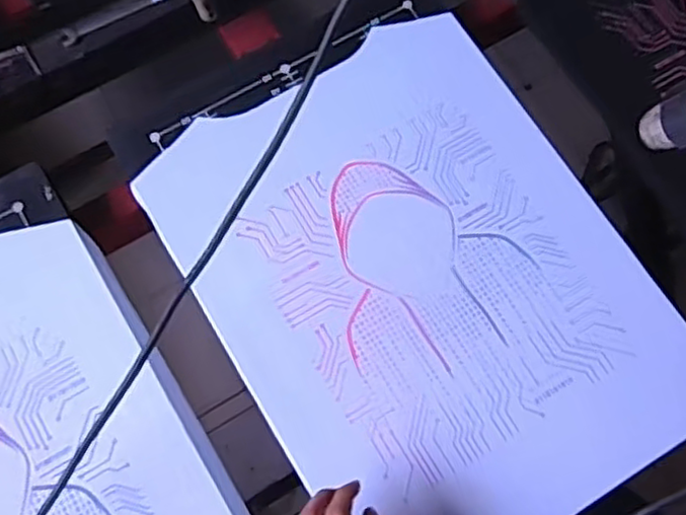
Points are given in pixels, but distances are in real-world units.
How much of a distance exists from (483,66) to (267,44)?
26.4cm

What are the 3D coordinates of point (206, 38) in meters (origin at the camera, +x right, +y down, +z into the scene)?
(-0.154, -0.250, 0.844)

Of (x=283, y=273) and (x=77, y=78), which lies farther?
(x=77, y=78)

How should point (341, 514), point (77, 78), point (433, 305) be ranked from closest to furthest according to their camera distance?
point (341, 514) → point (433, 305) → point (77, 78)

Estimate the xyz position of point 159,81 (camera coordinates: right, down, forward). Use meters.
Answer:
(-0.208, -0.199, 0.844)

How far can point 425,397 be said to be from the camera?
64.9 centimetres

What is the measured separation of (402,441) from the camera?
0.637 m

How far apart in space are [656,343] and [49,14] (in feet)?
2.532

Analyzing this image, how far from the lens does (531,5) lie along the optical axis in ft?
2.641

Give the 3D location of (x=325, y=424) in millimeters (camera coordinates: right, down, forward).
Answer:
(-16, 164, 651)

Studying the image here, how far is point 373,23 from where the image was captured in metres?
0.818

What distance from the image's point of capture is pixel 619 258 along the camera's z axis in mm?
677

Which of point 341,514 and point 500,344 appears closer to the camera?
point 341,514

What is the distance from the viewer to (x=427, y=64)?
0.787m

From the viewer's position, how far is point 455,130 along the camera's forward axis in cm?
75.3

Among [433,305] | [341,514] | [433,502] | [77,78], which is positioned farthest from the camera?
[77,78]

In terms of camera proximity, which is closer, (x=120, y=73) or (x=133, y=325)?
(x=133, y=325)

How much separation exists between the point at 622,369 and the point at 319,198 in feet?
1.184

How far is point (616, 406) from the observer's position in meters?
0.621

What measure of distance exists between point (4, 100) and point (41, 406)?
0.337 m

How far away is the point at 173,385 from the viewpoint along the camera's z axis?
0.707 metres

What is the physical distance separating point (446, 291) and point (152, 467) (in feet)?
1.097

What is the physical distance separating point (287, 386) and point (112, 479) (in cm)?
18.5
